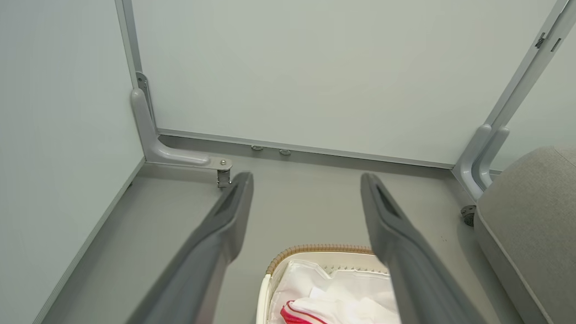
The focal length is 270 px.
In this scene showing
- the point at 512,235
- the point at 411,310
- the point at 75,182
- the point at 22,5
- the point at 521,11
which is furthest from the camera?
the point at 521,11

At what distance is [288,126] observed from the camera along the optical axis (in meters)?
0.764

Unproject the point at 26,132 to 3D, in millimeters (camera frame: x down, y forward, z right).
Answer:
(-37, 331, -323)

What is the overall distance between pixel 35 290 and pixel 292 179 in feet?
1.918

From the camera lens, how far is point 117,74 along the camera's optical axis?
51.1cm

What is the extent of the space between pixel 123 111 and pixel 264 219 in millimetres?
386

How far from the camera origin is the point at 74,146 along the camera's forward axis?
0.422 metres

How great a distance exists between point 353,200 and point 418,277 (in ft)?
2.377

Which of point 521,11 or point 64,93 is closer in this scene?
point 64,93

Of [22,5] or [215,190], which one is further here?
[215,190]

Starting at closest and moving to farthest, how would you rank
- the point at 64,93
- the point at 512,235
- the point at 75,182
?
the point at 64,93
the point at 75,182
the point at 512,235

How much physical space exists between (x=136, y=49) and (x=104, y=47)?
0.187 metres

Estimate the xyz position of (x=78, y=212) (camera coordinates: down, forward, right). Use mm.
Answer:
(84, 447, -347)

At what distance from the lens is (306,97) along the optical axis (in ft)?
2.345

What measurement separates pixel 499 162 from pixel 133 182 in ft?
3.651

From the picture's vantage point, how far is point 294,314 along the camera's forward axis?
40.8 centimetres

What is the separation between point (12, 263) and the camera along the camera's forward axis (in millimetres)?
326

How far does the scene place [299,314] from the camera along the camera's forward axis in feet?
1.339

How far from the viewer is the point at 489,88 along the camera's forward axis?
0.698 metres

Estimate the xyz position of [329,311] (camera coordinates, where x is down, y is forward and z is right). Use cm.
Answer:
(23.4, 41.1, 6.6)

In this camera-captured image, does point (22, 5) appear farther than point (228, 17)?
No

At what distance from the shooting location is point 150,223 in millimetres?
621

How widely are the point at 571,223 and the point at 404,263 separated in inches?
23.00
